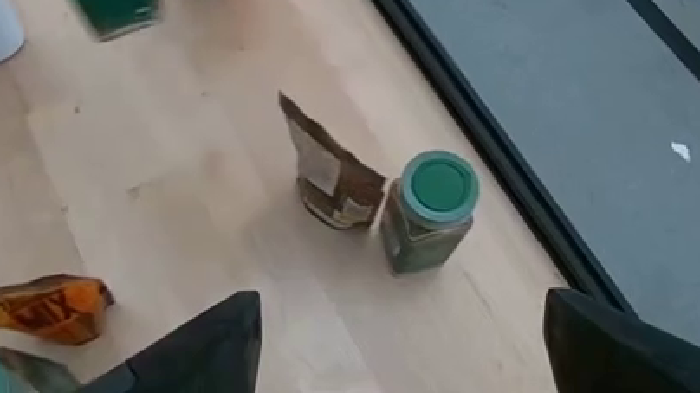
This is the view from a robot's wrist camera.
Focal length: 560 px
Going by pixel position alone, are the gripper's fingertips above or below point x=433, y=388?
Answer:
above
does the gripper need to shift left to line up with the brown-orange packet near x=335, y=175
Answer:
yes
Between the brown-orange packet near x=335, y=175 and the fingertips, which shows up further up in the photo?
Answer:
the brown-orange packet near x=335, y=175
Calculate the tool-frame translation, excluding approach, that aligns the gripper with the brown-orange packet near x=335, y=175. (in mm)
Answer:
18 left / 45 down
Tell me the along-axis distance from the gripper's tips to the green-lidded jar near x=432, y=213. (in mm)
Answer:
195
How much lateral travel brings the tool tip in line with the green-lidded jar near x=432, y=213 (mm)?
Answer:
36 right
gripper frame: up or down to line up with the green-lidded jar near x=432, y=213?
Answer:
down
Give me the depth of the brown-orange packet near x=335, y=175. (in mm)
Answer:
351
